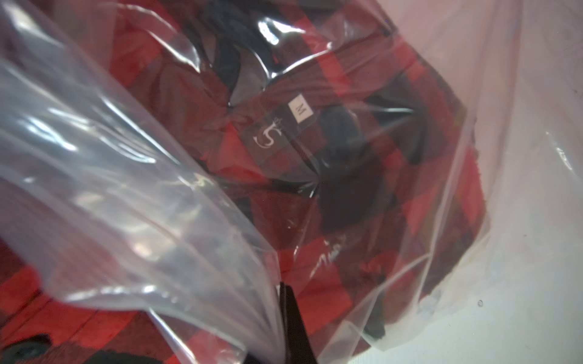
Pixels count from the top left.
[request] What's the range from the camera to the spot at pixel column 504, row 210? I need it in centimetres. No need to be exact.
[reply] 19
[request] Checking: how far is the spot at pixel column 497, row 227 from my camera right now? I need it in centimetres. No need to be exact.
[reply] 19
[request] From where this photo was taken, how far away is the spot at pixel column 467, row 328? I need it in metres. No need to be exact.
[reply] 0.19
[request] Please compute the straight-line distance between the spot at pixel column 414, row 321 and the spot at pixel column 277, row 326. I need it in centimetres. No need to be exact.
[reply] 19
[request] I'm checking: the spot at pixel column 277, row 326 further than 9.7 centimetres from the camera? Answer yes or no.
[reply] no
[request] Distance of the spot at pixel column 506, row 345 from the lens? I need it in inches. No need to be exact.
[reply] 7
